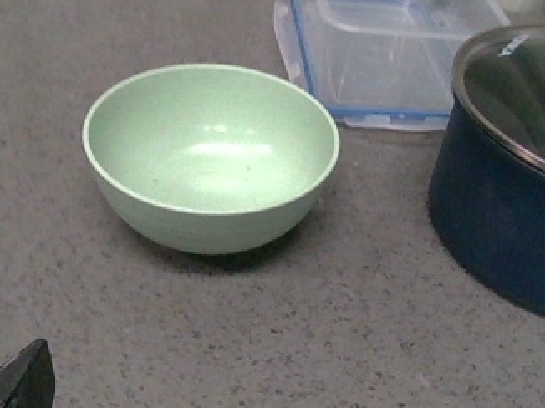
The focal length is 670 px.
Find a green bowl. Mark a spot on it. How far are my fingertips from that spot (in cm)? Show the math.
Where the fingertips would meet: pixel (308, 357), depth ≈ 10.0 cm
Green bowl: pixel (209, 156), depth ≈ 41.2 cm
Forward = object depth - fingertip depth = 41.2 - 10.0 = 31.2 cm
Right of the fingertips ≈ -3.7 cm
Down from the fingertips ≈ -5.4 cm
Total distance = √(forward² + right² + down²) = √(31.2² + (-3.7)² + (-5.4)²) = 31.9 cm
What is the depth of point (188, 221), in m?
0.31
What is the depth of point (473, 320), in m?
0.34
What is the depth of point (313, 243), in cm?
37.7
